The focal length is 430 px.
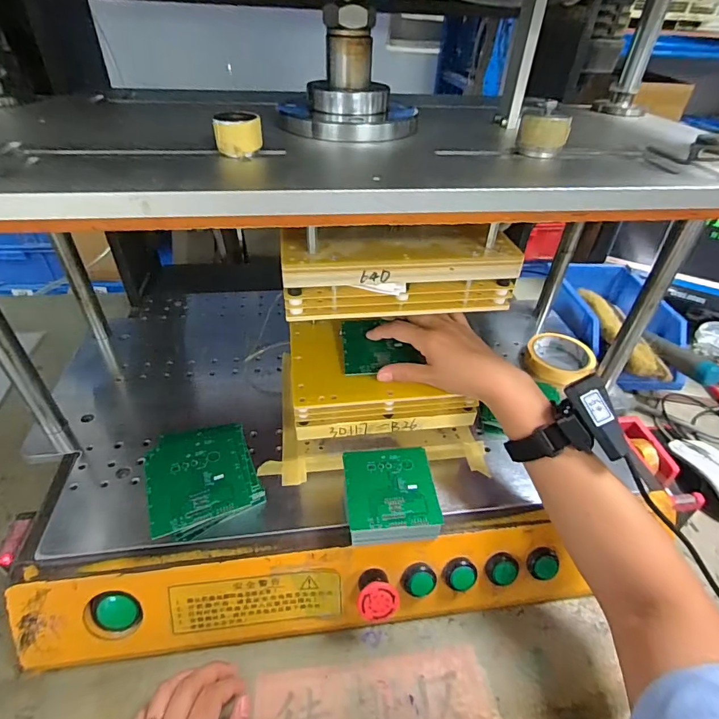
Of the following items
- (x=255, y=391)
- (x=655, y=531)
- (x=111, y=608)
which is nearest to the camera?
(x=655, y=531)

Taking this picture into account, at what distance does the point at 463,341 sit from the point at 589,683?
0.333 metres

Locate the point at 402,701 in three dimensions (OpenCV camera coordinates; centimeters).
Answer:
(3.8, 30.1, 38.1)

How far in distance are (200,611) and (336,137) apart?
450mm

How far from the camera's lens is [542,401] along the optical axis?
39.3 cm

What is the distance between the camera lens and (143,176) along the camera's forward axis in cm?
28.6

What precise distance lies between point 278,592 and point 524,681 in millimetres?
241

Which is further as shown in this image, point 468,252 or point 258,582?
point 258,582

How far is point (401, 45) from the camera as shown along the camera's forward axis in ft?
5.237

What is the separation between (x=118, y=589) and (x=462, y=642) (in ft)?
1.061

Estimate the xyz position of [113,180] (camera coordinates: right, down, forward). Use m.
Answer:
(-0.159, -0.116, 0.280)

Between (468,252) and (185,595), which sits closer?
(468,252)

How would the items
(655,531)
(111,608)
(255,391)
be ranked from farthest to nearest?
(255,391) > (111,608) > (655,531)

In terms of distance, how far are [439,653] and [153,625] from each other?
10.48 inches

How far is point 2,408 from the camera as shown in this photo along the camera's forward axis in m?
0.609

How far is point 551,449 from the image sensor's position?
0.373m

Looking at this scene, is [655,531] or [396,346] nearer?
[655,531]

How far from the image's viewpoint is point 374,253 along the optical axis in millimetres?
346

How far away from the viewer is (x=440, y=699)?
0.384 m

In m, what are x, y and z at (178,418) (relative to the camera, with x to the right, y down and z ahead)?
(-0.219, 0.072, 0.524)

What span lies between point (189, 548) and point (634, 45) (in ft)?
2.331

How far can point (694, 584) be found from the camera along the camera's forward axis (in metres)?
0.323

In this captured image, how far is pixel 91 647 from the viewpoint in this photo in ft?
1.244
